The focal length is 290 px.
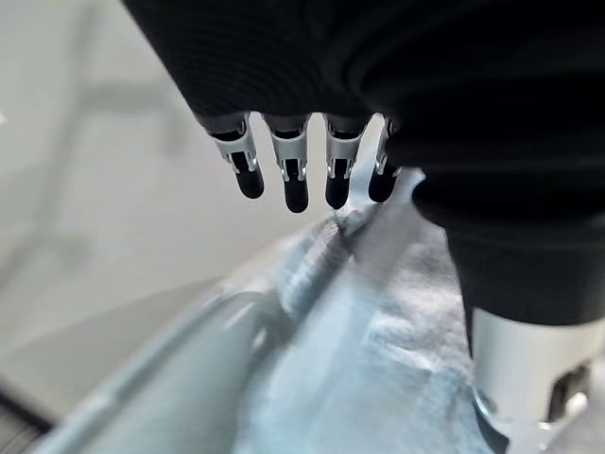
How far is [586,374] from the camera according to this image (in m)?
0.08

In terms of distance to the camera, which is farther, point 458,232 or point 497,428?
point 497,428

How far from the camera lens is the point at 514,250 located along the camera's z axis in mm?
65

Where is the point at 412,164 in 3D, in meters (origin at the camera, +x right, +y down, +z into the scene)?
(0.023, -0.018, 0.067)

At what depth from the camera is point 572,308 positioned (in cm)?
7.3

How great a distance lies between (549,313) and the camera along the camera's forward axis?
0.237 feet

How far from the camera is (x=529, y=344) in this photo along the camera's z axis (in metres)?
0.08

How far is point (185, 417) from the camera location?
25.1cm

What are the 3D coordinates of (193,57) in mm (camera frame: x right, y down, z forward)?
(-26, -41, 66)

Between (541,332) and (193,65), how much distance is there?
0.11m

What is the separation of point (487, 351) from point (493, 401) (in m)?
0.03

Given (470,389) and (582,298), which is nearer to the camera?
(582,298)

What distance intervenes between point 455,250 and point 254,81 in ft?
0.21

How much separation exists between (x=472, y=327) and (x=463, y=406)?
6.31 inches

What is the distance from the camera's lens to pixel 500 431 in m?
0.11

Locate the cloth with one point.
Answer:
(377, 359)

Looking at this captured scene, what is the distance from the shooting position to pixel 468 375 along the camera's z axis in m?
0.22

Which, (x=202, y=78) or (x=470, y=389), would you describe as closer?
(x=202, y=78)
